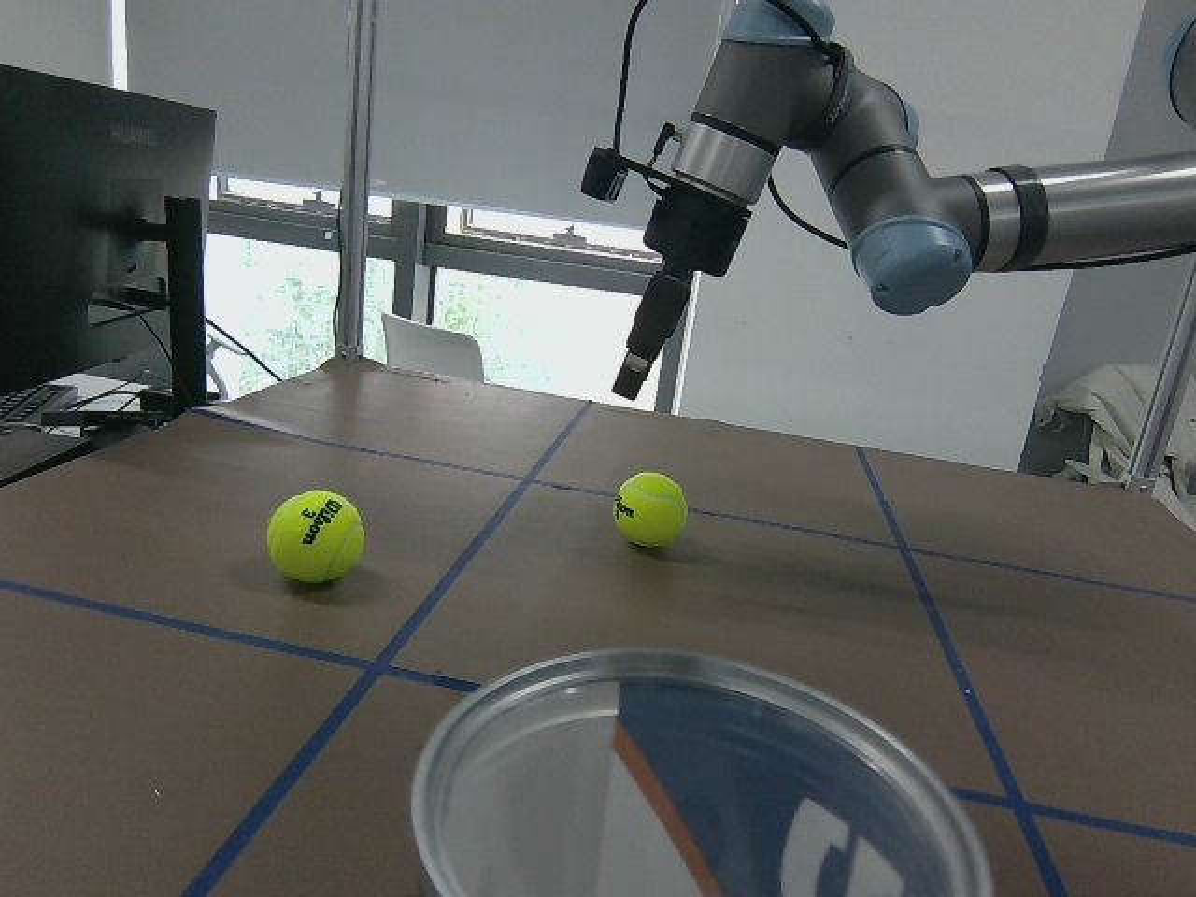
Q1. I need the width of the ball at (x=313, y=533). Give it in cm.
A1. 6.7

